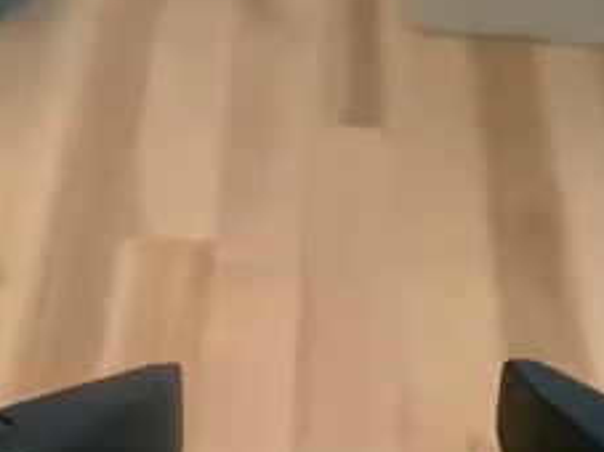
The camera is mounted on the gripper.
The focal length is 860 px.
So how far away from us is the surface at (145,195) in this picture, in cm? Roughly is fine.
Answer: 43
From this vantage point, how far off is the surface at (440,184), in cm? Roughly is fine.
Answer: 45
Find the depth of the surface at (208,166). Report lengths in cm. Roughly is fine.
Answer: 44
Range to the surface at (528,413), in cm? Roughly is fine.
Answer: 10
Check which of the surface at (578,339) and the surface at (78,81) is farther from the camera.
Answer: surface at (78,81)
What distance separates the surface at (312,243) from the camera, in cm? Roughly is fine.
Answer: 42
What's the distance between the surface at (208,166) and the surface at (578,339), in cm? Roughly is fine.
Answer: 20
